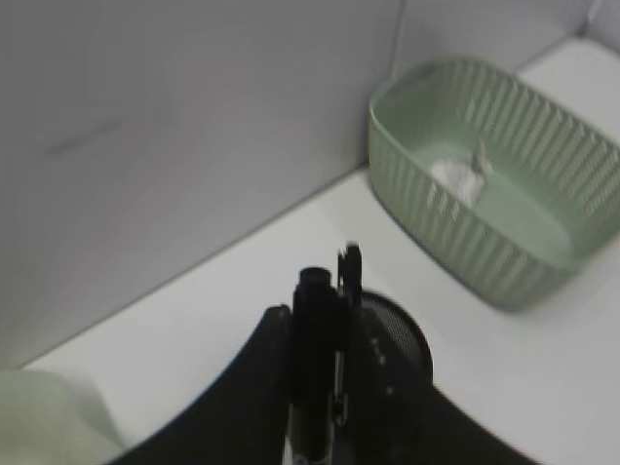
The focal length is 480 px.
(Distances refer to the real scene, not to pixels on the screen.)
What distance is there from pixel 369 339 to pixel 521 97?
406mm

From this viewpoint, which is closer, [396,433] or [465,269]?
[396,433]

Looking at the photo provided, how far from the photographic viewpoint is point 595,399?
35.1cm

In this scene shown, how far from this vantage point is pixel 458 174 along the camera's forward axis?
454 mm

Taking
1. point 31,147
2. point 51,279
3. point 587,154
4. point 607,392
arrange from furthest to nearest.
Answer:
1. point 587,154
2. point 607,392
3. point 51,279
4. point 31,147

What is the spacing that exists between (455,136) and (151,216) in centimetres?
31.2

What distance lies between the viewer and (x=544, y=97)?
0.417 meters

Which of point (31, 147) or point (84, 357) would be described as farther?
point (84, 357)

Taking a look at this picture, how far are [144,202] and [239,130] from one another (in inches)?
3.15

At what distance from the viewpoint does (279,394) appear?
0.091 metres

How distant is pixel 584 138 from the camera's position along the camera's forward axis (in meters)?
0.404

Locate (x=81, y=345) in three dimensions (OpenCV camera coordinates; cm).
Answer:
(-16.8, 8.3, 36.0)

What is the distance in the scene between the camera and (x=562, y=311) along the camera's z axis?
38.6cm

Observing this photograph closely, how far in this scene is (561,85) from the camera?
54.4 centimetres

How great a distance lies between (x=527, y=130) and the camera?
0.443m

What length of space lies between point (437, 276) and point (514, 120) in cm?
17.3

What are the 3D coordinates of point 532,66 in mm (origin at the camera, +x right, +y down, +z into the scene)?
(263, -196, 563)

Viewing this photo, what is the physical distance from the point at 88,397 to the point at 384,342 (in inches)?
12.10

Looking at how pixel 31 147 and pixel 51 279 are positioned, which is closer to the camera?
pixel 31 147

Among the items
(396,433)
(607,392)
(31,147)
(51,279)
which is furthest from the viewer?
(607,392)

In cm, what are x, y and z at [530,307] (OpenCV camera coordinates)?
(17.6, 6.0, 38.7)

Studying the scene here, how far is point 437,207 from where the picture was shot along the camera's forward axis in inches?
14.42

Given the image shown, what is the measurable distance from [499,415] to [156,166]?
28.8cm
